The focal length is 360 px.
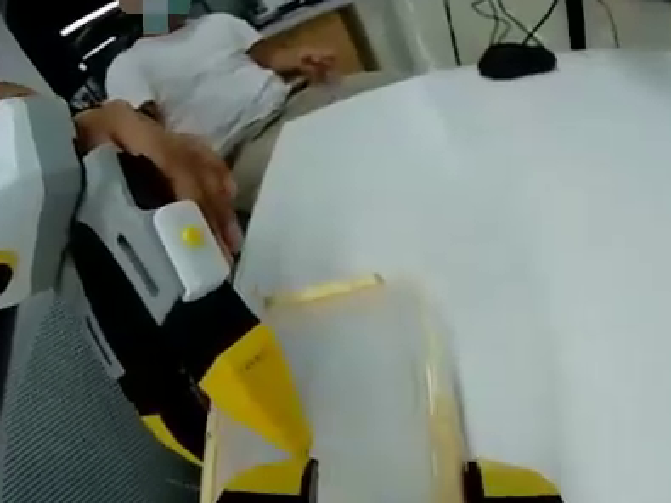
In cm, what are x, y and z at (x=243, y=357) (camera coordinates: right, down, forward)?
(-2.9, 3.2, 10.7)

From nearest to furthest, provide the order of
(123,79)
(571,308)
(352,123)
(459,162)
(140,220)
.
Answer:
(140,220), (571,308), (459,162), (352,123), (123,79)

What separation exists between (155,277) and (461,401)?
0.532 ft

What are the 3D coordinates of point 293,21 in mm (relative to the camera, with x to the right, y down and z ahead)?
(-239, -1114, 1472)

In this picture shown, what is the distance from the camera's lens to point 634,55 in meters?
0.315

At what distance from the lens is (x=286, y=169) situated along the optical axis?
16.49 inches

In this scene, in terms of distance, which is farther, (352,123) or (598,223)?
(352,123)

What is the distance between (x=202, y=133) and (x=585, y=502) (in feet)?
2.945

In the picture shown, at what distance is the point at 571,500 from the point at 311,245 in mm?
266

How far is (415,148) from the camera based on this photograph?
33.6 centimetres

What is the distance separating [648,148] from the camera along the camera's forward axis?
0.714 ft

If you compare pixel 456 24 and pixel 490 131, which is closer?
pixel 490 131

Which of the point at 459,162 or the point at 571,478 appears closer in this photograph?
the point at 571,478

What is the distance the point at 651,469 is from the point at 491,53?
1.473 ft

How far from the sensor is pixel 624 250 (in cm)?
18.0

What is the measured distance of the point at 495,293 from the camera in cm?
20.6

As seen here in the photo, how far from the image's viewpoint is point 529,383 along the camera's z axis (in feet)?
0.535

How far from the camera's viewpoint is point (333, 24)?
5.000ft

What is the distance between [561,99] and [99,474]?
1.752ft

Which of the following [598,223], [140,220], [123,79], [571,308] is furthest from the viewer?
[123,79]

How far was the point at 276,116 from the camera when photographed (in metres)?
0.809

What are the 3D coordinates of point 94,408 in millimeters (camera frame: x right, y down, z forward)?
(-184, 105, 204)

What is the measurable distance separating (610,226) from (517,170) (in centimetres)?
9.2
